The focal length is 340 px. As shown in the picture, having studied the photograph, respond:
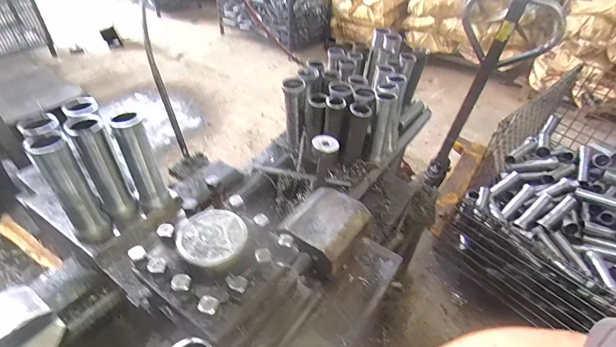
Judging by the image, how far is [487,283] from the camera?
1.403 m

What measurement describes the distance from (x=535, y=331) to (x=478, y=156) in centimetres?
138.8

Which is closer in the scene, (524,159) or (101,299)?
(101,299)

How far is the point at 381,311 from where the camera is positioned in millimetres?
1412

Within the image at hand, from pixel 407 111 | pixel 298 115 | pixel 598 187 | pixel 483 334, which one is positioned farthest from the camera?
pixel 598 187

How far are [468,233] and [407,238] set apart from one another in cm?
39.7

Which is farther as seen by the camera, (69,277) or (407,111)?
(407,111)

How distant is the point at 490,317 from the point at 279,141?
1248 mm

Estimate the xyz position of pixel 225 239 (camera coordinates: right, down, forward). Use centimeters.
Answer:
(-9.8, 7.9, 40.8)

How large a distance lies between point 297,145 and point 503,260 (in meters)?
0.951

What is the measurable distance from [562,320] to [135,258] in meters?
1.435

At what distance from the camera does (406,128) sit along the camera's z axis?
3.779 feet

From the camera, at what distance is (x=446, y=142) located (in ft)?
5.295

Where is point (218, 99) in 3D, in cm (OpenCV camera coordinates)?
(-71.0, -58.5, 270.5)

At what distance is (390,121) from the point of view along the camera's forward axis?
0.861 m

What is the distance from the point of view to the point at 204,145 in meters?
2.309

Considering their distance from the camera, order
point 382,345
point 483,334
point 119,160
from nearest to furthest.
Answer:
point 483,334 < point 119,160 < point 382,345

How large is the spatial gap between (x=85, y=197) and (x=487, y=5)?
2.721 meters

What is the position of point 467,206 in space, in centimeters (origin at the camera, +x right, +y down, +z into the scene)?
(62.2, 12.9, 132.6)

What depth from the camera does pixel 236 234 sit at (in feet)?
1.357

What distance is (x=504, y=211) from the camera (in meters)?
1.456

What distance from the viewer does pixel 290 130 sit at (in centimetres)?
89.7

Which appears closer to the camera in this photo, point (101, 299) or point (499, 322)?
point (101, 299)
